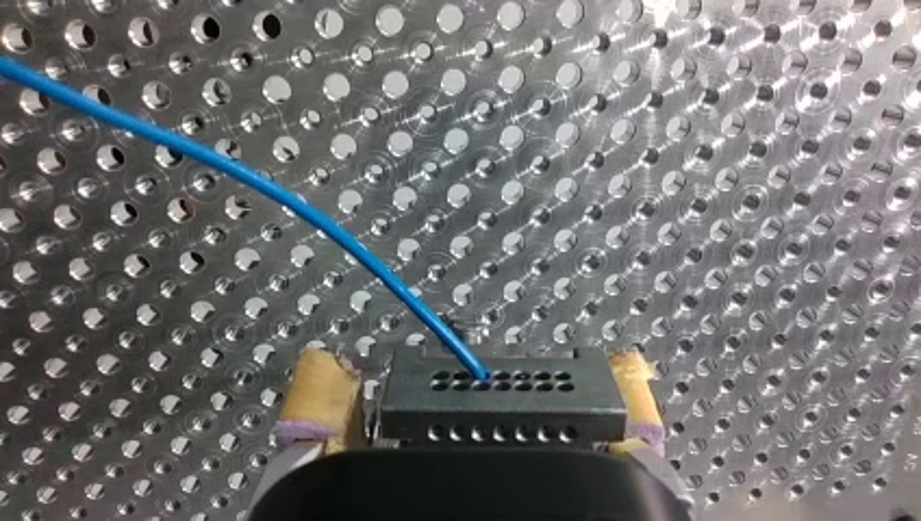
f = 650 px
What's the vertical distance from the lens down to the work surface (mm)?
233 millimetres

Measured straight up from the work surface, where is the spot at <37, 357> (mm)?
0 millimetres

